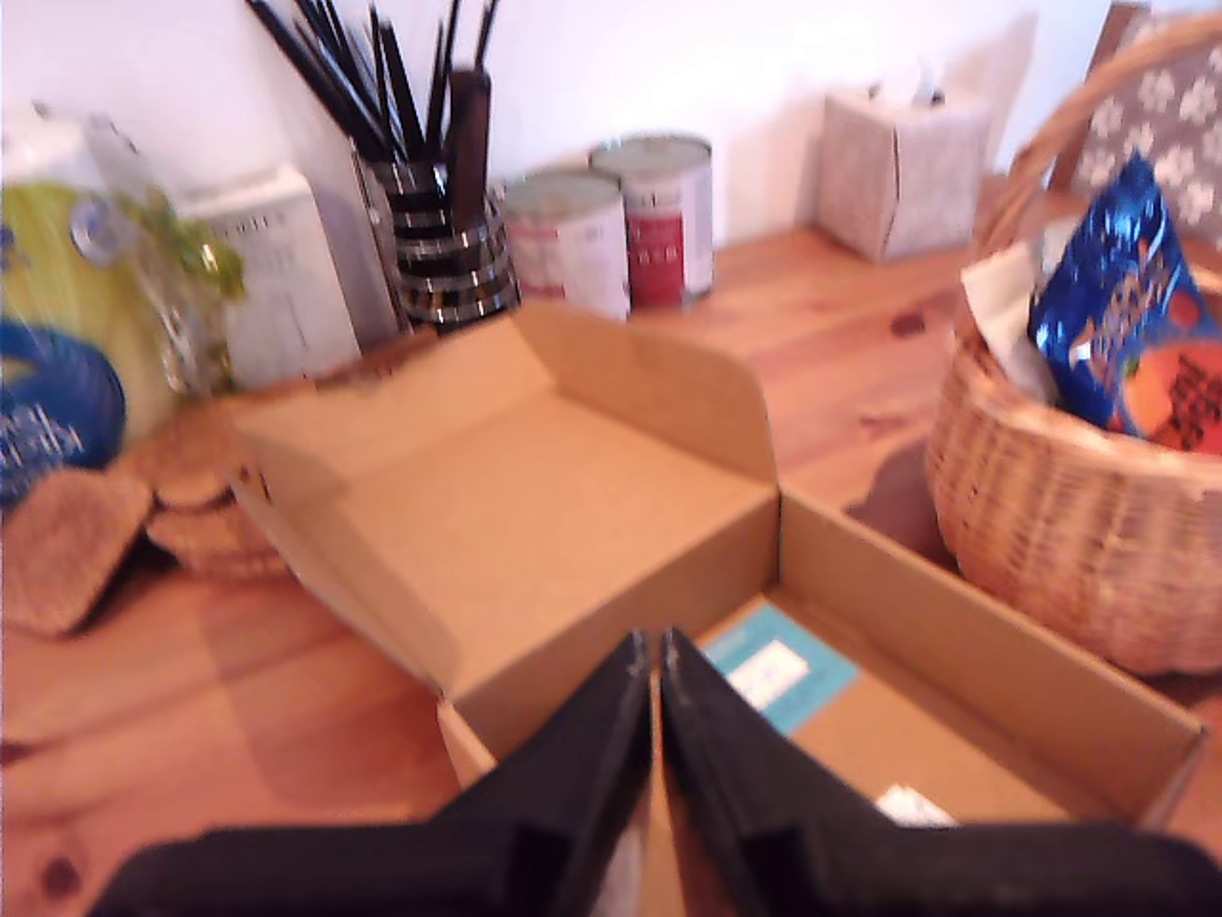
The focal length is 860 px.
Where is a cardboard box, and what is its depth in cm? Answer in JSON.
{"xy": [902, 170], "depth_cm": 72.5}
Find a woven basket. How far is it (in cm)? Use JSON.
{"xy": [1089, 526], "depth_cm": 36.2}
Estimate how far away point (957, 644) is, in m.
0.37
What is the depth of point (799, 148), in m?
0.81
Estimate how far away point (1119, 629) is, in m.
0.38
